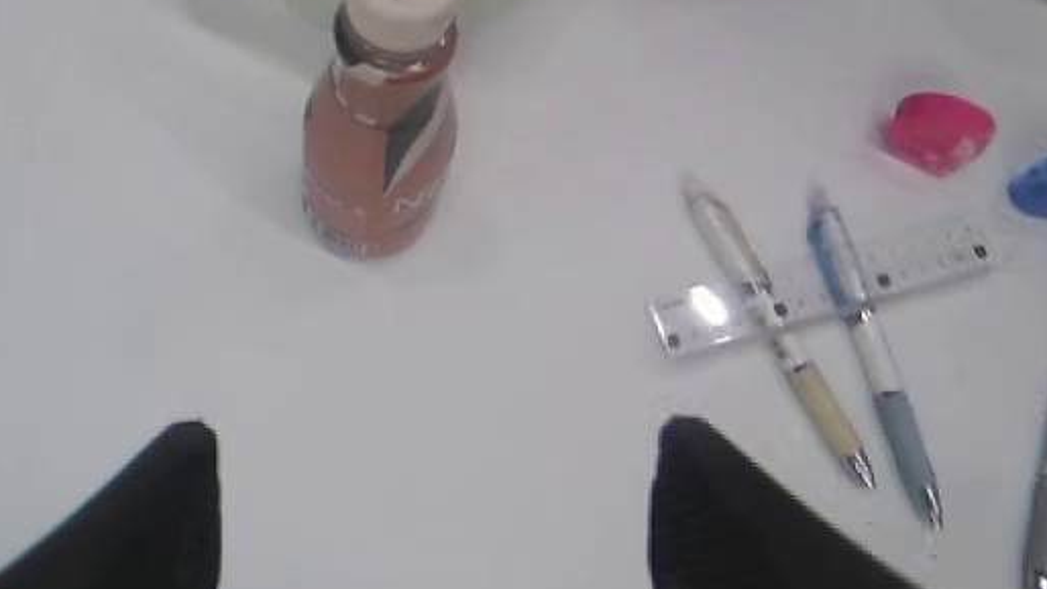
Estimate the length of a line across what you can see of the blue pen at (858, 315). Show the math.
Physical size ~ 14.5 cm
Opposite edges: (812, 196), (940, 526)
Apparent size = sqrt((940 - 812)**2 + (526 - 196)**2) = 354 px
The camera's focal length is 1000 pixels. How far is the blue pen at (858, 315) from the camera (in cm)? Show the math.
Distance from the camera = focal length * physical size / apparent size = 1000 * 14.5 / 354 = 41.0 cm
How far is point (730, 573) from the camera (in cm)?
9.3
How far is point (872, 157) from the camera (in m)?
0.463
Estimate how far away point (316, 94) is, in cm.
33.6
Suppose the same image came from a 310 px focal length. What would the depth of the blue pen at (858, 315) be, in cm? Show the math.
Distance from the camera = focal length * physical size / apparent size = 310 * 14.5 / 354 = 12.7 cm
